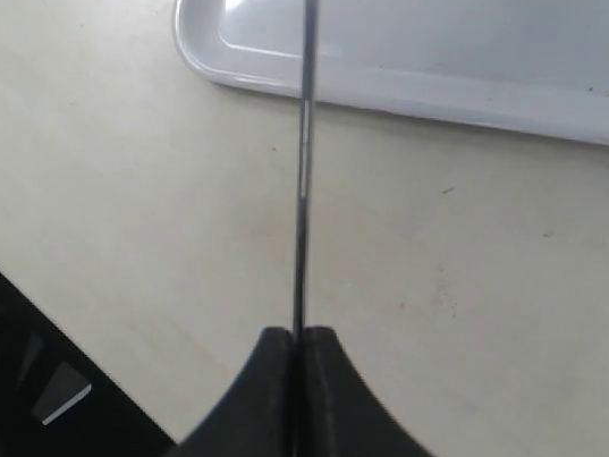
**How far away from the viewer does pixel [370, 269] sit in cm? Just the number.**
23

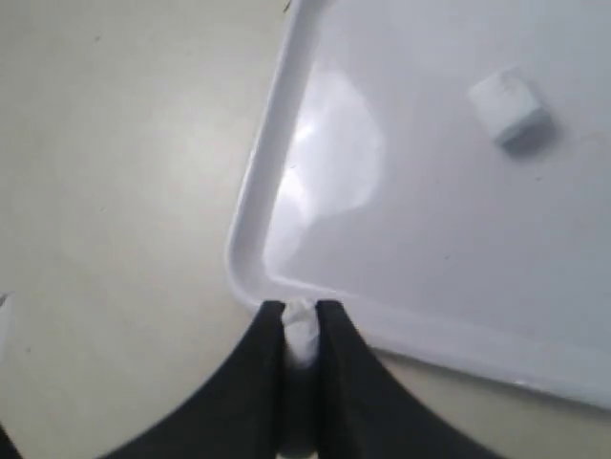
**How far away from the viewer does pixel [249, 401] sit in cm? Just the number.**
7

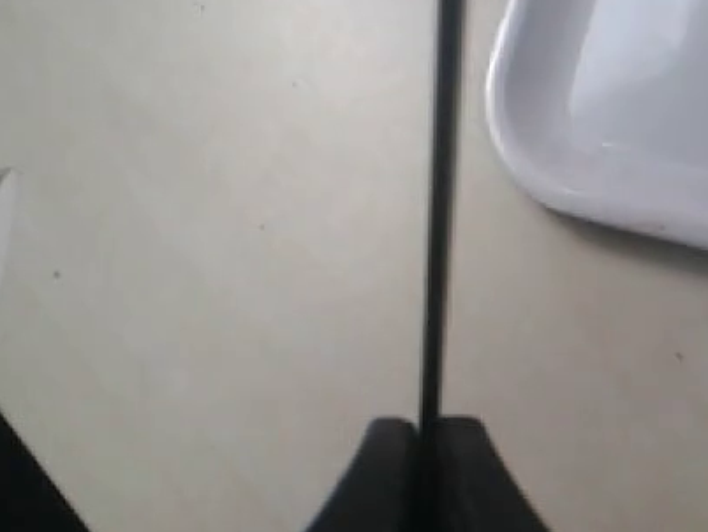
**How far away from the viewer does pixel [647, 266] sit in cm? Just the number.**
19

